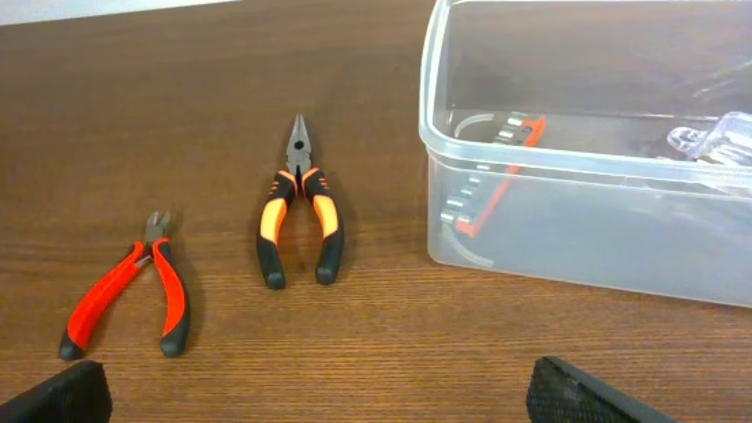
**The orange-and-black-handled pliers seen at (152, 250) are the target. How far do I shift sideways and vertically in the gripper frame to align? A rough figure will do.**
You'd move 109 mm left and 68 mm down.

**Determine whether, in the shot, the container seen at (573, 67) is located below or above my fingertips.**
The container seen at (573, 67) appears above the fingertips in the shot.

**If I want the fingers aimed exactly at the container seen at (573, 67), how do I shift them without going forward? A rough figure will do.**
Just 181 mm right and 36 mm up.

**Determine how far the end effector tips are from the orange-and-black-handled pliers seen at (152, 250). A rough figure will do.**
220 mm, roughly.

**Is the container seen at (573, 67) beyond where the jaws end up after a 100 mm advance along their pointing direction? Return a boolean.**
true

